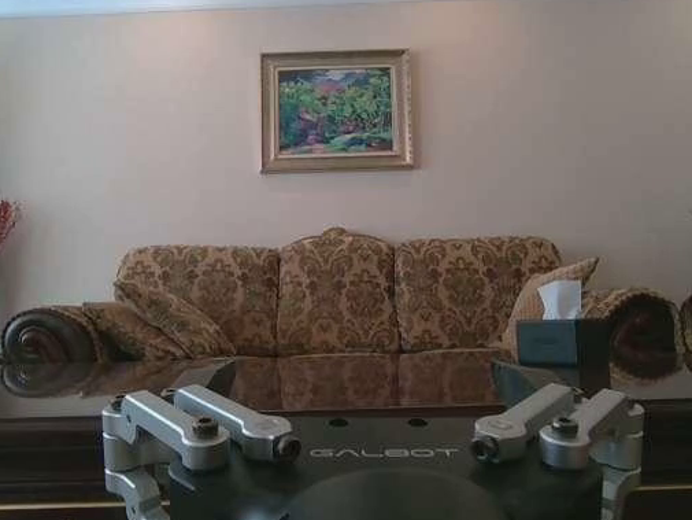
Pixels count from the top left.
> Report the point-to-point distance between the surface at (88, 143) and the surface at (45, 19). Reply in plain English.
Looks like 0.8 m.
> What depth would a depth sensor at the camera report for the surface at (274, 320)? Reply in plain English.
I'd estimate 2.4 m.
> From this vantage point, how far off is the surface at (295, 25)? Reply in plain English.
2.8 m from the camera.
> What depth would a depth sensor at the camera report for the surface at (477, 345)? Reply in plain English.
Close to 2.3 m.
